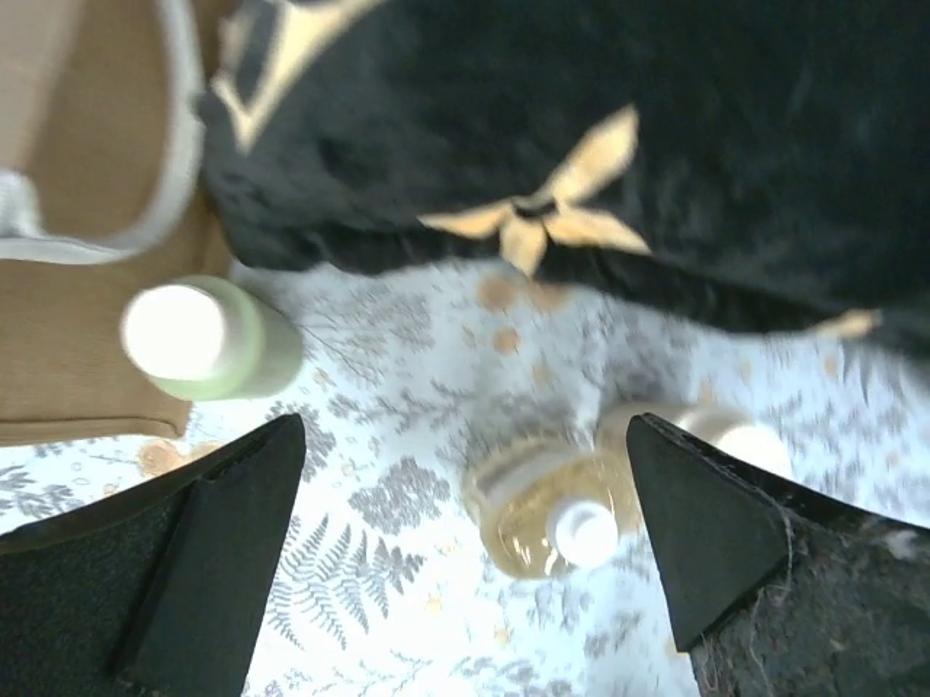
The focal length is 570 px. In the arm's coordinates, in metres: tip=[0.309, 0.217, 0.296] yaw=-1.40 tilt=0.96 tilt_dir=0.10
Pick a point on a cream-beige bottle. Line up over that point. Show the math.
Cream-beige bottle: pixel (208, 341)
Where the gripper would land: (435, 410)
Error right in the picture ≈ -0.115 m
Error up in the picture ≈ 0.036 m
Picture right, in the arm's axes = (cos(yaw), sin(yaw)) = (cos(-1.40), sin(-1.40)) = (0.170, -0.985)
Picture up, in the arm's axes = (-sin(yaw), cos(yaw)) = (0.985, 0.170)
Move = error right × picture right + error up × picture up = -0.115 × (0.170, -0.985) + 0.036 × (0.985, 0.170) = (0.016, 0.119) m
Target = tip + move = (0.309, 0.217) + (0.016, 0.119) = (0.325, 0.336) m
Distance to move = √(0.016² + 0.119²) = 0.120 m
Lined up already (within 0.02 m)? 0.120 ≥ 0.02, so no
